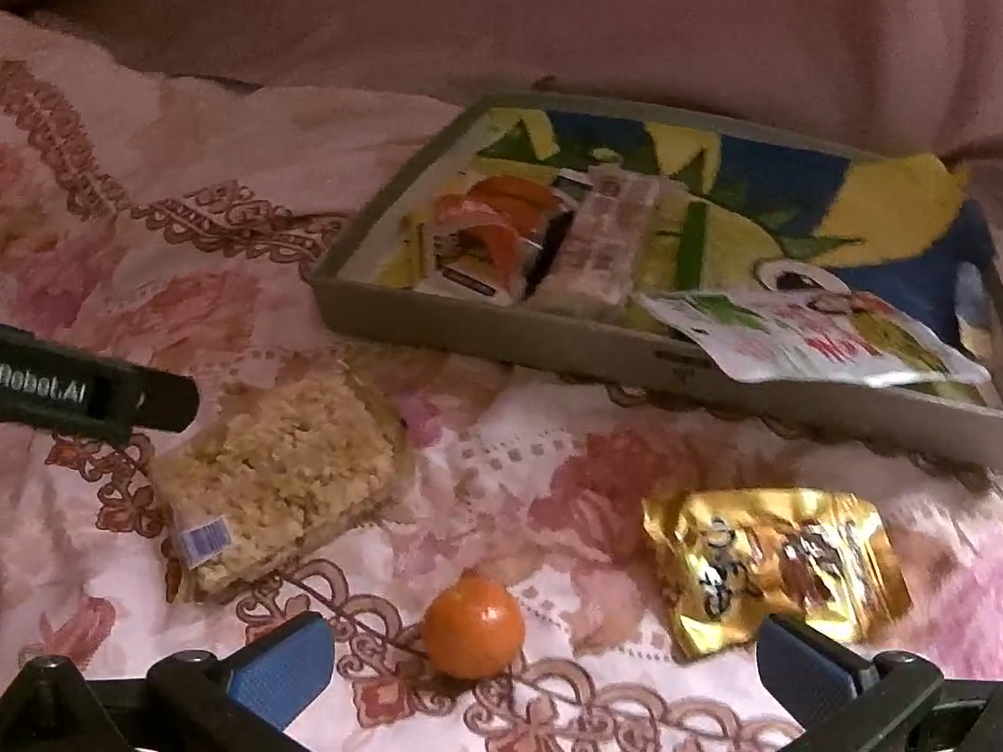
For someone facing the lens head-on, which arm, right or left, could reach the gold foil packet @ [780, 567] without crossing their body? left
If you scanned the image starting at its right edge, which would you reach last, the small orange fruit @ [472, 628] or the white-and-green pouch? the small orange fruit
After a left-right flip of the picture, where would the small orange fruit @ [472, 628] sit relative to the white-and-green pouch: right or left? right
